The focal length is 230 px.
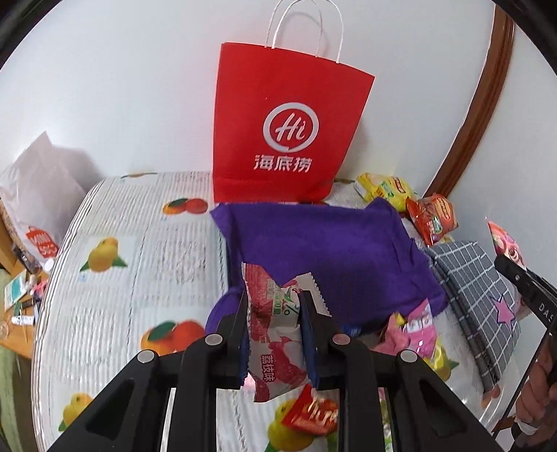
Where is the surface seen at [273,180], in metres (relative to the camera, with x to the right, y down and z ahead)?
(-0.008, -0.079, 0.385)

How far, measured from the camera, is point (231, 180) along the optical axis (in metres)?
0.372

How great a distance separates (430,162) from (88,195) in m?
0.918

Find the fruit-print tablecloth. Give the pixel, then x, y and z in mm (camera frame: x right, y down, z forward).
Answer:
[115, 278], at (-225, 70, 245)

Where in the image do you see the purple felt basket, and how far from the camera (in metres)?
(327, 253), 0.351 metres

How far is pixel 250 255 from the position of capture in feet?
1.043

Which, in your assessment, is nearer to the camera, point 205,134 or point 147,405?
point 147,405

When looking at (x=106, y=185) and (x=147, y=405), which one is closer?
(x=147, y=405)

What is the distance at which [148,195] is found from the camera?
1.235 ft

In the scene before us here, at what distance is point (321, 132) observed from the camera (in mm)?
327

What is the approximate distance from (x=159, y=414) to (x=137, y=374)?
1.5 centimetres

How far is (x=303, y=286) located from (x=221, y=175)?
0.289 metres

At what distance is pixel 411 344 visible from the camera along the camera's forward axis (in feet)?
0.699

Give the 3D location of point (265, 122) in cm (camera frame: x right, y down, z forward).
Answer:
(-1.8, -14.9, 29.9)

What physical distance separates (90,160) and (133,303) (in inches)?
14.50

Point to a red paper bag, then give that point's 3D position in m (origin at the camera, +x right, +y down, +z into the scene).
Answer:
(287, 132), at (0.014, -0.140, 0.317)

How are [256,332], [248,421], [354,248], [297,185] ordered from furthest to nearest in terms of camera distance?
[297,185], [354,248], [248,421], [256,332]

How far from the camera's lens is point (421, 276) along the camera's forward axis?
325 mm

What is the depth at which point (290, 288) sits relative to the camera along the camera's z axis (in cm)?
11.7

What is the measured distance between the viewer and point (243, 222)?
34.5cm
